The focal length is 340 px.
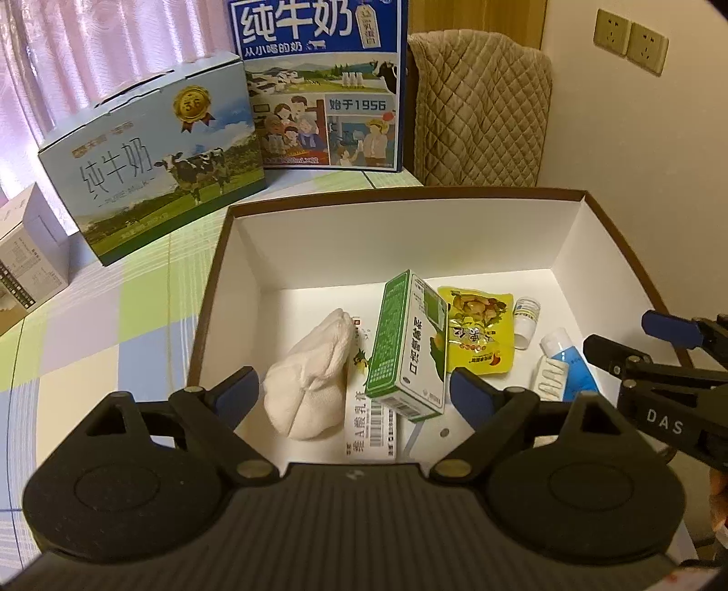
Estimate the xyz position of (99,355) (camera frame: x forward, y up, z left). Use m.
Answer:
(0.307, -0.077, 0.296)

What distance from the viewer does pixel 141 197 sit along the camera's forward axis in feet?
1.199

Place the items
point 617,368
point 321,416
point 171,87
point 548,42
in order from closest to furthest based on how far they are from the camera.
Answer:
point 617,368 < point 321,416 < point 171,87 < point 548,42

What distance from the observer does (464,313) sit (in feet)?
1.018

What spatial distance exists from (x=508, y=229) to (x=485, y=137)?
42.5 centimetres

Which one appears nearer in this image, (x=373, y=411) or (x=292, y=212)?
(x=373, y=411)

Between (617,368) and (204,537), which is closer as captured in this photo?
(204,537)

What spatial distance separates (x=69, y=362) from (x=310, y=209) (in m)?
0.349

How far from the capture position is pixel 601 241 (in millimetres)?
262

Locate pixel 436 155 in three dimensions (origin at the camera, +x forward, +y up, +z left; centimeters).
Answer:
(59.2, 25.2, -15.2)

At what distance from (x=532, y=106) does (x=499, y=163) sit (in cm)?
16.4

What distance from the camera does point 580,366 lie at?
260mm

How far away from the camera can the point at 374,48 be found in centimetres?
34.3

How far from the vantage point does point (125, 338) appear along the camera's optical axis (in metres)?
0.322

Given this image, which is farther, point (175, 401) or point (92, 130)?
point (92, 130)

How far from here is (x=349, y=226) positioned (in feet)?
0.965

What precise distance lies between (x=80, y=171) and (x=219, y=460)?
0.413 meters

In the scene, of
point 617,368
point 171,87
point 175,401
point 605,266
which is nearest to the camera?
point 175,401

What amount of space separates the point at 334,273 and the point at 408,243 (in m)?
0.080

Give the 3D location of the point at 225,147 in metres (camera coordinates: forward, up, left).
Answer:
(0.393, 0.184, 0.168)

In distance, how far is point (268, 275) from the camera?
33.6 cm

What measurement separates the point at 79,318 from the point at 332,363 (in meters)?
0.364

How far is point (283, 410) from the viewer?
9.31 inches
